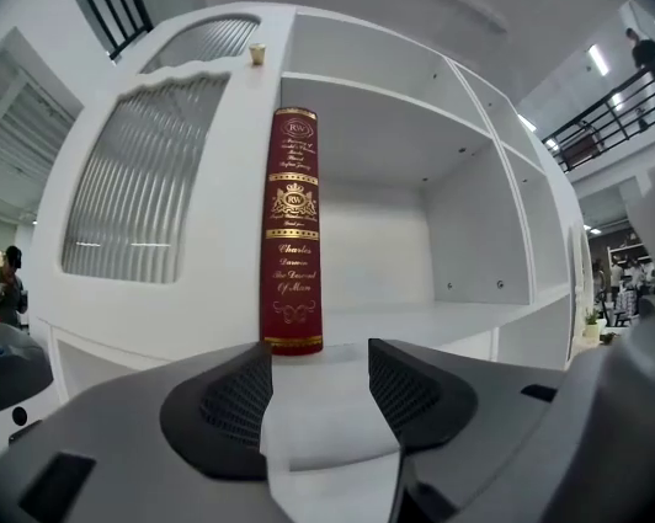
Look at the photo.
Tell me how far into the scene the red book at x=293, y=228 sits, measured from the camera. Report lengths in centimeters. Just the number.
13.8

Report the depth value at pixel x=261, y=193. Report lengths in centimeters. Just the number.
13.9

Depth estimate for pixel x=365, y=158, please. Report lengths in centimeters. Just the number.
34.8

